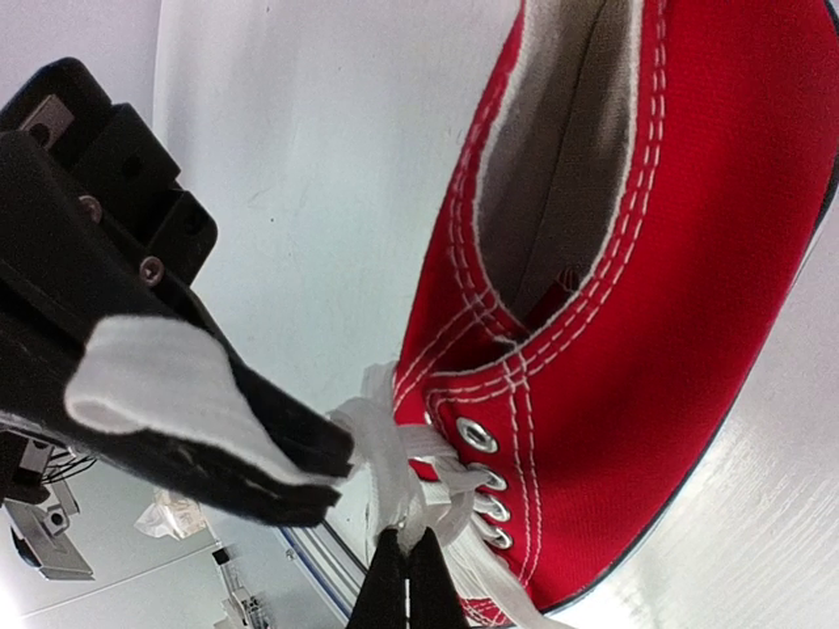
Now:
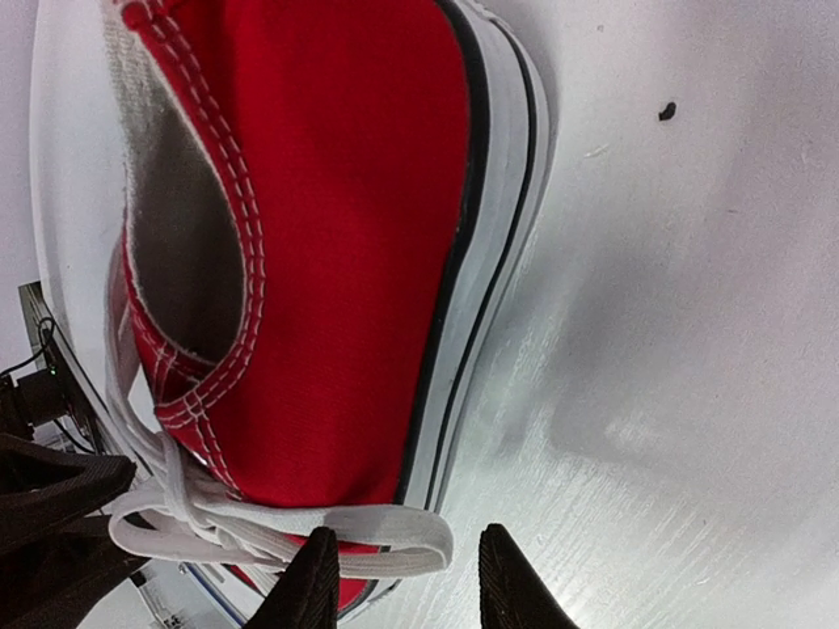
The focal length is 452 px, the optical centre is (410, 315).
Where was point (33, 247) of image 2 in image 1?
hidden
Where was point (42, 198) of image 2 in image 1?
hidden
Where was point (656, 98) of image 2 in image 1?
out of view
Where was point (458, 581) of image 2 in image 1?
[663, 582]
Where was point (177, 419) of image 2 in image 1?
[483, 390]
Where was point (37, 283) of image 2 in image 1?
hidden
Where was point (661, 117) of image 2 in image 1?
out of view
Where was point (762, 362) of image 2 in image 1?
out of view
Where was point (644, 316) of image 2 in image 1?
out of view
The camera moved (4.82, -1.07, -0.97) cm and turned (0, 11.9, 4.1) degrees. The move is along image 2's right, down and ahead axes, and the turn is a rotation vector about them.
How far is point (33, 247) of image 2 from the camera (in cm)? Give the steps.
Same point in image 1: hidden, so can't triangulate
Depth by eye ≈ 47.9 cm
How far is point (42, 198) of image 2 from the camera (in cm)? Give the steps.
Same point in image 1: hidden, so can't triangulate
Depth by eye ≈ 39.6 cm
